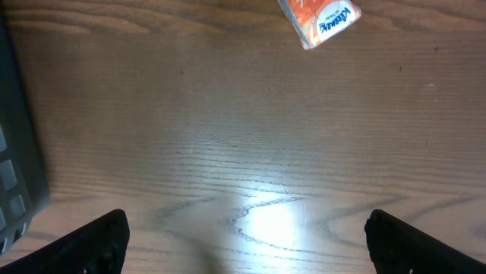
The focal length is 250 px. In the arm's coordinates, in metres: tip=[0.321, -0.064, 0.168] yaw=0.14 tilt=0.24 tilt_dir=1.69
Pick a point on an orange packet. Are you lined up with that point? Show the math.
Orange packet: pixel (319, 19)
Going straight down, the gripper lands at: (243, 133)
Offset right in the picture ≈ 0.064 m
Offset up in the picture ≈ 0.108 m
Picture right, in the arm's axes = (cos(yaw), sin(yaw)) = (cos(0.14), sin(0.14)) = (0.990, 0.140)
Picture up, in the arm's axes = (-sin(yaw), cos(yaw)) = (-0.140, 0.990)
Move = offset right · picture right + offset up · picture up = 0.064 · (0.990, 0.140) + 0.108 · (-0.140, 0.990) = (0.048, 0.116) m
Target = tip + move = (0.321, -0.064) + (0.048, 0.116) = (0.369, 0.052) m
Distance to move = √(0.048² + 0.116²) = 0.126 m
Lined up (within 0.02 m)? 0.126 ≥ 0.02, so no
